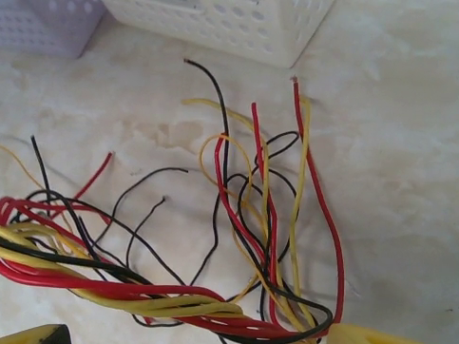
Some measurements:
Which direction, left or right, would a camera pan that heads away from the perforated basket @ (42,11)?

Right.

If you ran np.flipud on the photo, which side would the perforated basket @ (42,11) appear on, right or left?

Left.

